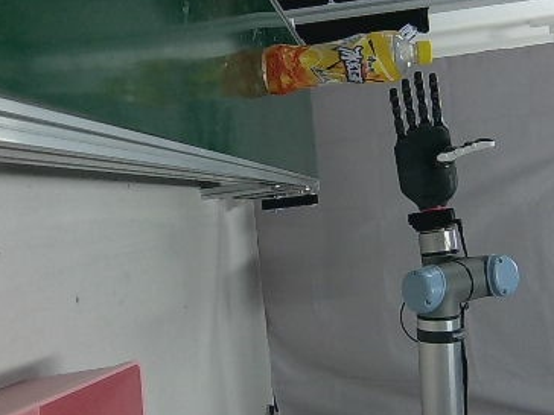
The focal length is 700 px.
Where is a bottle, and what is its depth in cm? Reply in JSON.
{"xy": [379, 57], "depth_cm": 99.5}
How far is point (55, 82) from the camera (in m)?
0.337
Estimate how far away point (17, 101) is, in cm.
30.0
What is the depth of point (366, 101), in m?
1.669
